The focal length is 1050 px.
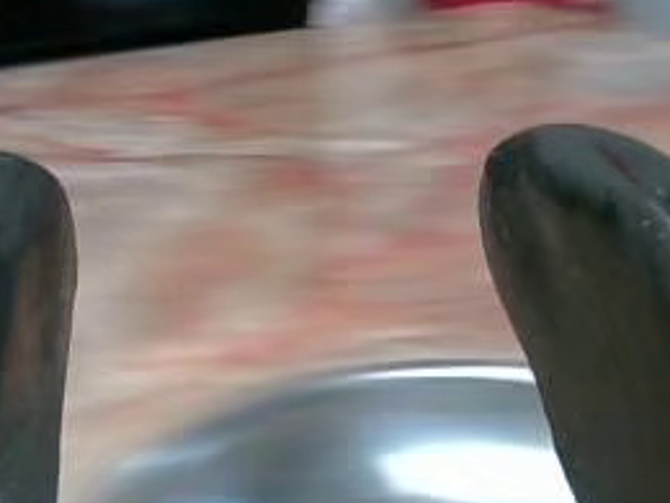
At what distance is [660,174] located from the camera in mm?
85

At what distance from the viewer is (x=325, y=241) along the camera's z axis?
466 millimetres

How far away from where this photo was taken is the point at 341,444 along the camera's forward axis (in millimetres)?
266

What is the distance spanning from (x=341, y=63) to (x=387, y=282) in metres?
0.458

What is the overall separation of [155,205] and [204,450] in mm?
284

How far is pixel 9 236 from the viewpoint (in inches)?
2.97

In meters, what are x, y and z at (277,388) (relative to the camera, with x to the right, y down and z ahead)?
(-0.016, 0.037, 0.281)

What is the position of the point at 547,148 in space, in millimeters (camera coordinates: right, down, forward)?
(18, -9, 95)

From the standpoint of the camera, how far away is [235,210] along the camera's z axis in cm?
51.3

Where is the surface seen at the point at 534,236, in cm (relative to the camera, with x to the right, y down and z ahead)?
(1.7, -0.1, 9.5)

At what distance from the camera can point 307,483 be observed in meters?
0.256

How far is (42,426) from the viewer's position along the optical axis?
0.073m

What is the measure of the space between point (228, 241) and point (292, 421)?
0.210 m

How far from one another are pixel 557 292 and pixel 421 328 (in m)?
0.283

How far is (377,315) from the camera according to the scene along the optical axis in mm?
385

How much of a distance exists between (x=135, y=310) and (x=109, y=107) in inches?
15.69

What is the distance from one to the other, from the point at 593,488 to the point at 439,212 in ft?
1.356

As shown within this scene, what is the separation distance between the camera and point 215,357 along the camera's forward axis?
1.155 feet
